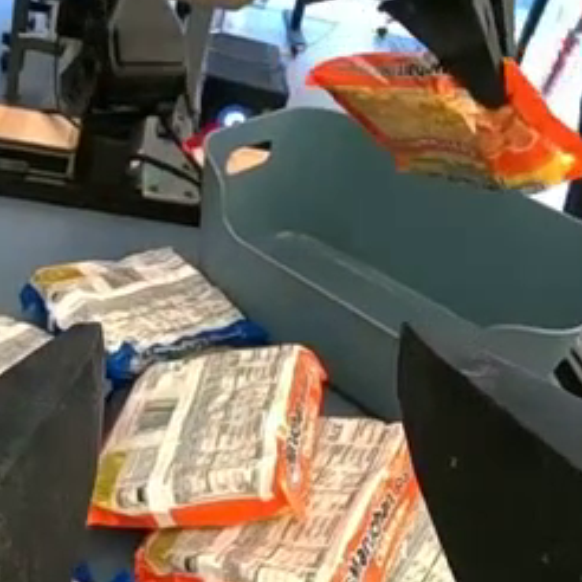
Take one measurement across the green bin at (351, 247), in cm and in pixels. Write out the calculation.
Actual span ~ 24.3 cm
Edges: (204, 196), (563, 355)
Span in pixels = sqrt((563 - 204)**2 + (355 - 196)**2) = 393 px
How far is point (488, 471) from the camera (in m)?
0.08
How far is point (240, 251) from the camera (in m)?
0.52
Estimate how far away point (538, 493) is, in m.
0.07
